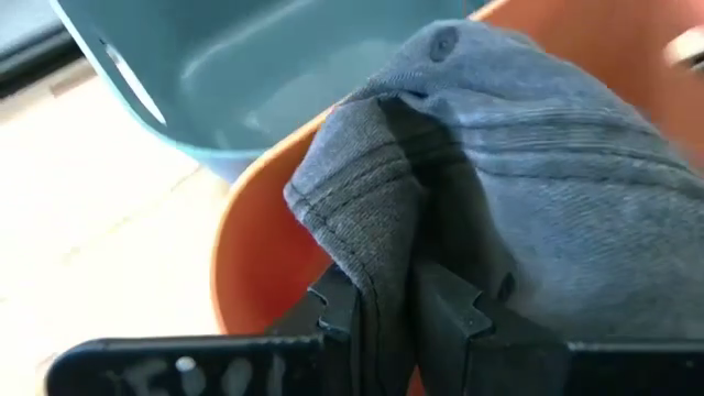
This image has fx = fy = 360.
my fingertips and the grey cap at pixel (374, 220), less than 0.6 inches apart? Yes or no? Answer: No.
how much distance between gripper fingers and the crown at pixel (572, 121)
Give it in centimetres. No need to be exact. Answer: 6
